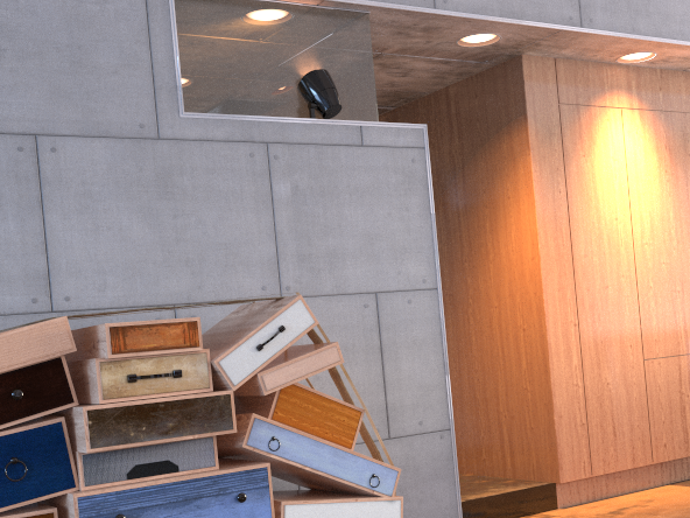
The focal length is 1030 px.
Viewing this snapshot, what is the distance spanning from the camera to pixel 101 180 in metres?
4.29

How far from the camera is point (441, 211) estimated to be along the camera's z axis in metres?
6.92

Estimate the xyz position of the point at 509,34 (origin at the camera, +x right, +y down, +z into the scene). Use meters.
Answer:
(0.91, -1.23, 5.75)

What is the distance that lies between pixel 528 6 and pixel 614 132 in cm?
129

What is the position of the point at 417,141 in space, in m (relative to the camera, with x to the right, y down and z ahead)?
(0.36, -0.57, 5.12)

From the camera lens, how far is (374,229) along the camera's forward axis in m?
4.93

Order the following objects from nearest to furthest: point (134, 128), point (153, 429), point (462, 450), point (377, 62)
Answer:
point (153, 429) < point (134, 128) < point (377, 62) < point (462, 450)

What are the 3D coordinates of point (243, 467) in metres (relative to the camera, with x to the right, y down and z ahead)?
(-0.36, 0.74, 3.65)

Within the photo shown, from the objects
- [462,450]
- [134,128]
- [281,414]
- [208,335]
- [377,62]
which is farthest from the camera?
[462,450]

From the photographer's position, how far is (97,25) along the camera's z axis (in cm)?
437

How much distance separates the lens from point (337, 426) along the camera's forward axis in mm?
3928

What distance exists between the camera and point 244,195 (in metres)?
4.61

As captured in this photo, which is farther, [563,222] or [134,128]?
[563,222]

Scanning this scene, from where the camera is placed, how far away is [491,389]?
6.51 m

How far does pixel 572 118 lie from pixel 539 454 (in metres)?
2.06

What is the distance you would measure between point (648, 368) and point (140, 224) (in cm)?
358

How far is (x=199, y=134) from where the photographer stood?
4.54 m

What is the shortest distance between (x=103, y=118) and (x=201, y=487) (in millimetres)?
1627

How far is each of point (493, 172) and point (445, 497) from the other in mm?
2291

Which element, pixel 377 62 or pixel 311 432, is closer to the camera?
pixel 311 432

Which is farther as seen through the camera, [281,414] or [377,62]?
[377,62]

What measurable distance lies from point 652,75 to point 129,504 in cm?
474

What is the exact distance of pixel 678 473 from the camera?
6569 millimetres
